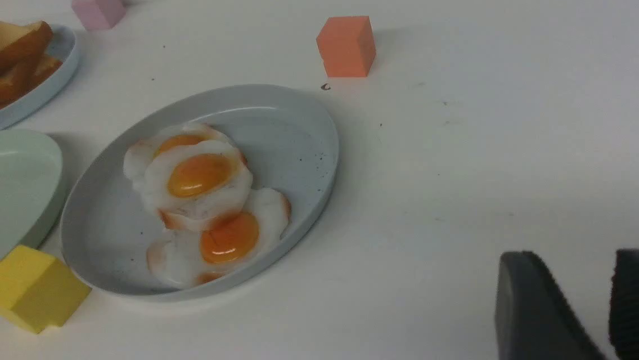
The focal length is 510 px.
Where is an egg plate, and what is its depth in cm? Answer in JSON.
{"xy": [292, 140], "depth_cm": 36.7}
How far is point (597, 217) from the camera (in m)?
0.28
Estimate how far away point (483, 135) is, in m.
0.34
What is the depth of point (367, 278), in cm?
27.8
